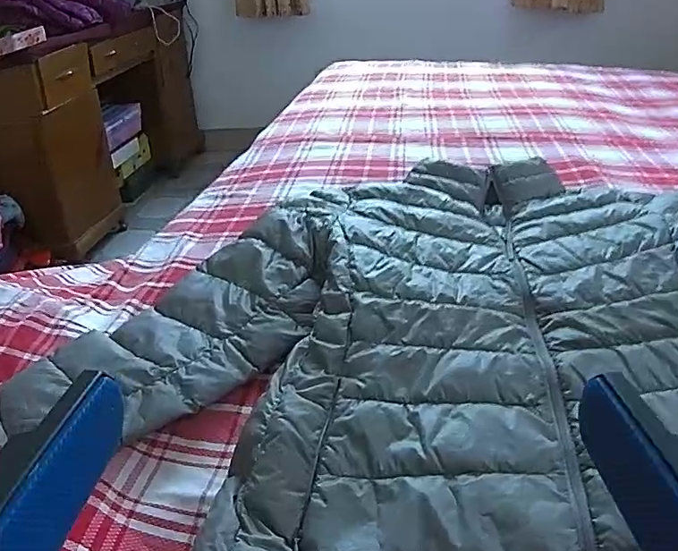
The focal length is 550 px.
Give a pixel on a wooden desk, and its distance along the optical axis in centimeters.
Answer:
[58,129], 154.4 centimeters

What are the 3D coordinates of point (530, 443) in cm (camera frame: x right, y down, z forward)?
(13.3, 12.0, 35.9)

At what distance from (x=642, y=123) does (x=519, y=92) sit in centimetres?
31.8

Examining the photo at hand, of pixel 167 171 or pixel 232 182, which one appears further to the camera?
pixel 167 171

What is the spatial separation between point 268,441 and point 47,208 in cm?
160.0

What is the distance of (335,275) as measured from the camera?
1.624 feet

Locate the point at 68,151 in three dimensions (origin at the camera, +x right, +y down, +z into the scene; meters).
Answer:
(-0.883, -0.383, 1.607)

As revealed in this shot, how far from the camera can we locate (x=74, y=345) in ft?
1.448

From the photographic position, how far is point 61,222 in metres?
1.652

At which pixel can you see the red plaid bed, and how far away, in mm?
(656, 129), 945 mm

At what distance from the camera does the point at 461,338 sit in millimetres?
448

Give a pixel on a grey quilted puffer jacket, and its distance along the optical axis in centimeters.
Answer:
[451,405], 39.3 centimeters

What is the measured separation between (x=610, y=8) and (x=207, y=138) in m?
1.988

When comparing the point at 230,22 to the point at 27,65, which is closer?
the point at 27,65

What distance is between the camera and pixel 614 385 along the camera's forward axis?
0.319 feet

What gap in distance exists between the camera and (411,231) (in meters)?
0.585

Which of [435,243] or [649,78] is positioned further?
[649,78]

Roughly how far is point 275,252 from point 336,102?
2.383 feet

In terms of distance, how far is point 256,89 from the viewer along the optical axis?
2464 mm

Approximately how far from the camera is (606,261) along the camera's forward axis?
51.8 cm
